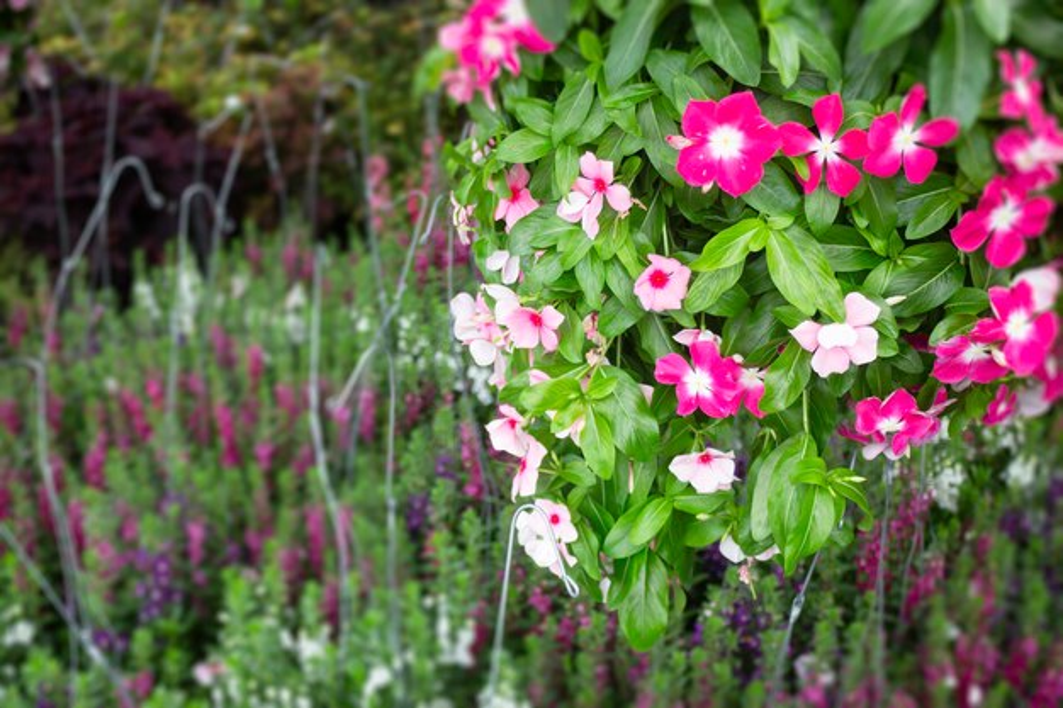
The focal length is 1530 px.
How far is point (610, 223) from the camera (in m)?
0.703
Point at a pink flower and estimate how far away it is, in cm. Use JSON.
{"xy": [725, 143], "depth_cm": 64.5}
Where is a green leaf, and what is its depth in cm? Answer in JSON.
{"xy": [768, 479], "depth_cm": 71.7}
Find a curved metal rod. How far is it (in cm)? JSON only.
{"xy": [506, 591], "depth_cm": 94.8}
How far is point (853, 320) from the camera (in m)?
0.667
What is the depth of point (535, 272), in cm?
71.5
